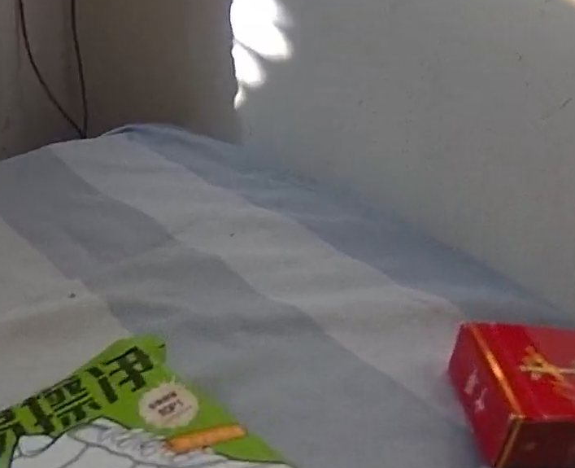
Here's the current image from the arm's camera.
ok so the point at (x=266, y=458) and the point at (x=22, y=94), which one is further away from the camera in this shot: the point at (x=22, y=94)
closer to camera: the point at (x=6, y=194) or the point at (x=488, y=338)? the point at (x=488, y=338)
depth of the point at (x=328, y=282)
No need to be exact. ~275 mm
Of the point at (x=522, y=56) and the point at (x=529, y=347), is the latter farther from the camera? no
